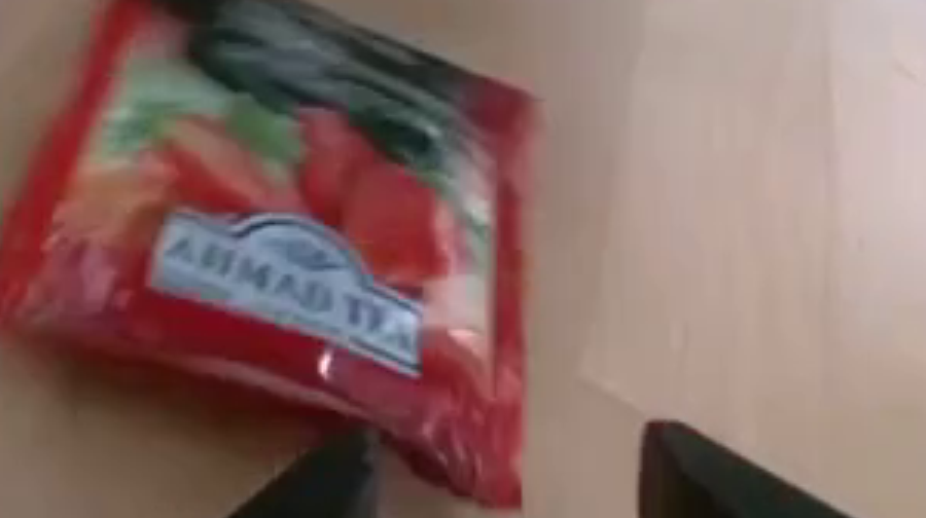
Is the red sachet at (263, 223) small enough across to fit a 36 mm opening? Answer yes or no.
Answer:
no
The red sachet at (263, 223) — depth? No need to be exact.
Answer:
119 mm
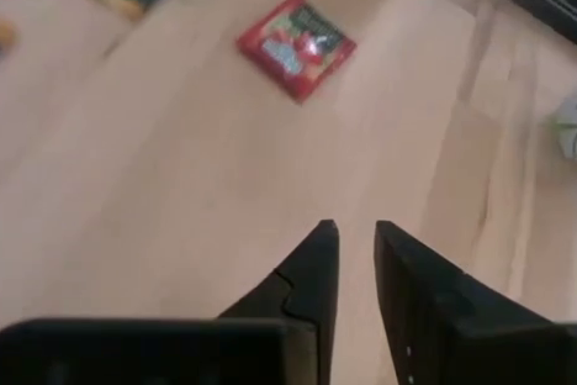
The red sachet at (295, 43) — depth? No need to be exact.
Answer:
302 mm
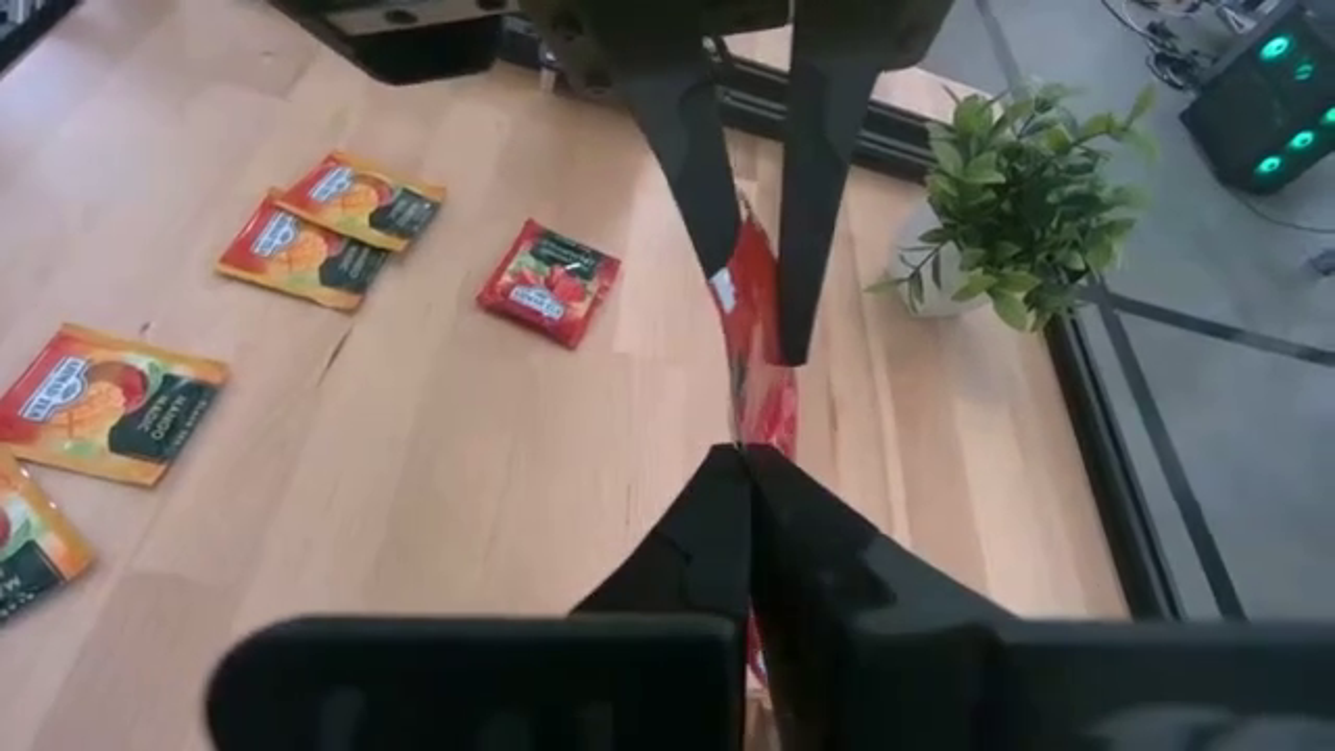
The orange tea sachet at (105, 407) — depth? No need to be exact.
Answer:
304 mm
